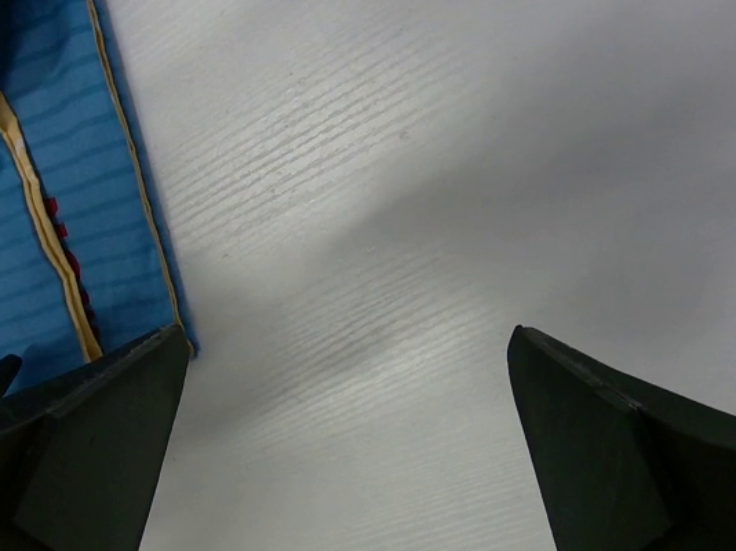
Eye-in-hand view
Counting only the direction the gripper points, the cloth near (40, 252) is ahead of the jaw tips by 85 mm.
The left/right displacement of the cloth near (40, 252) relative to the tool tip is 142 mm to the left.
